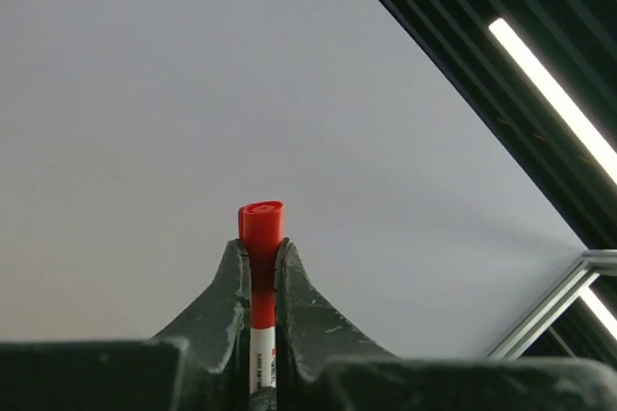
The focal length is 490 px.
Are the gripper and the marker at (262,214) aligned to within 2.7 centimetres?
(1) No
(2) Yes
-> 2
